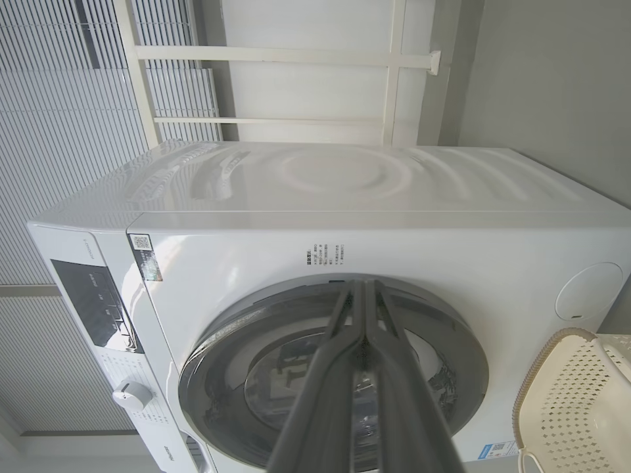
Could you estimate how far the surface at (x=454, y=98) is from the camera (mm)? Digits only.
1030
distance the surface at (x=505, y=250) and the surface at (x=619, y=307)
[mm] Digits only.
255
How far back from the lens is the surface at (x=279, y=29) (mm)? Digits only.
1110
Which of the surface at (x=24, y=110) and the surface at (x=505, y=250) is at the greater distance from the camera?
surface at (x=24, y=110)
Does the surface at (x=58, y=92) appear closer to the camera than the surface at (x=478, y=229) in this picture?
no
